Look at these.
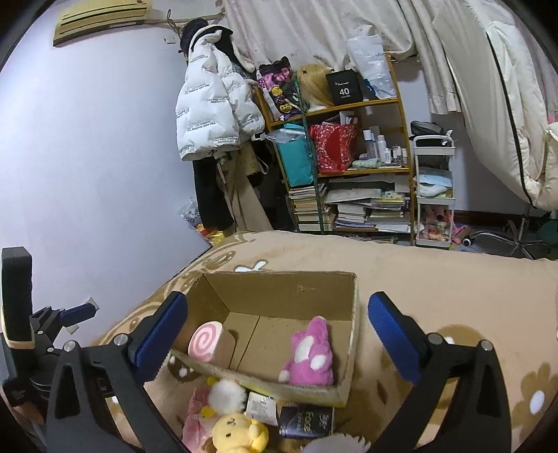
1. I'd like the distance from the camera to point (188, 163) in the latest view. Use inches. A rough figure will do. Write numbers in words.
fifty inches
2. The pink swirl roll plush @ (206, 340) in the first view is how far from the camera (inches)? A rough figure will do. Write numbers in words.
eleven inches
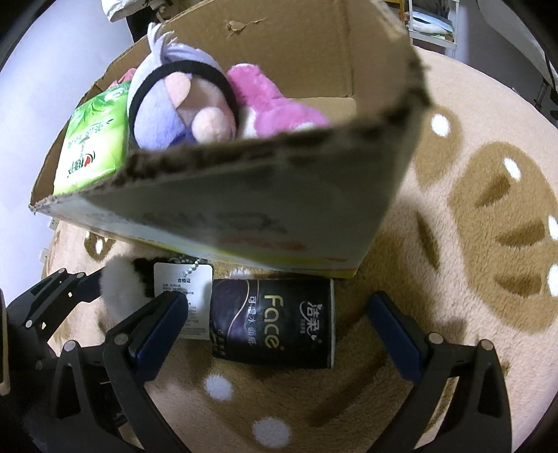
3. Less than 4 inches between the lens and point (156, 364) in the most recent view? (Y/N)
Y
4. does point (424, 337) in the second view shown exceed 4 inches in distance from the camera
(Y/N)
N
